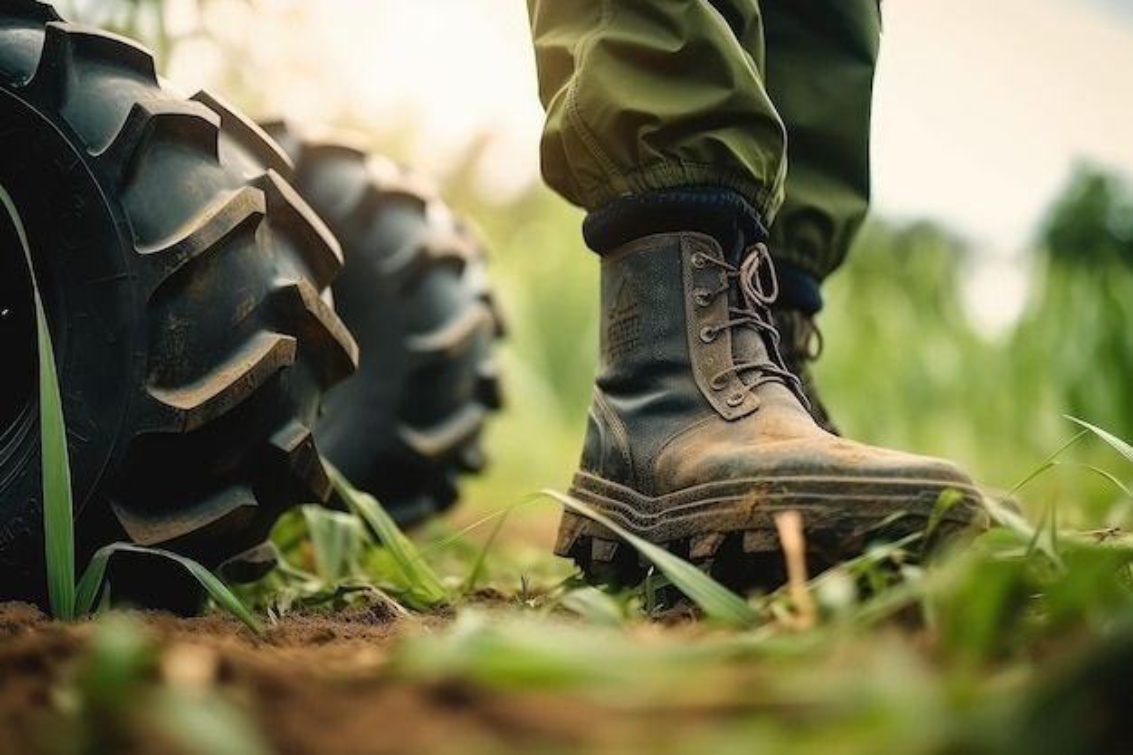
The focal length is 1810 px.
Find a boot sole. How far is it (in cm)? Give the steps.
Location: (753, 527)
Edges: (558, 538), (981, 509)
Span in pixels = √((981 - 558)² + (538 - 509)²) = 424 px
Actual span ≈ 28.9 cm
Depth = focal length · actual span / span in pixels = 1810 · 28.9 / 424 = 123.4 cm
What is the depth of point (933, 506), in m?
1.19
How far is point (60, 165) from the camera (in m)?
1.26
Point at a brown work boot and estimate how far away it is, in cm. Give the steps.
Location: (726, 431)
Edges: (603, 323), (860, 551)
Span in pixels = √((860 - 603)² + (551 - 323)²) = 344 px
Actual span ≈ 25.0 cm
Depth = focal length · actual span / span in pixels = 1810 · 25.0 / 344 = 131.5 cm
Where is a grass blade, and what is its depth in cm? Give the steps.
Location: (674, 571)
Edges: (547, 489), (753, 623)
Span in pixels = √((753 - 547)² + (623 - 489)²) = 246 px
Actual span ≈ 14.7 cm
Depth = focal length · actual span / span in pixels = 1810 · 14.7 / 246 = 108.2 cm
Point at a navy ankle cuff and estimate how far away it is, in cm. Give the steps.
Location: (675, 218)
Edges: (583, 221), (759, 214)
Span in pixels = √((759 - 583)² + (221 - 214)²) = 176 px
Actual span ≈ 12.9 cm
Depth = focal length · actual span / span in pixels = 1810 · 12.9 / 176 = 132.7 cm
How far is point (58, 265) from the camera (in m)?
1.27
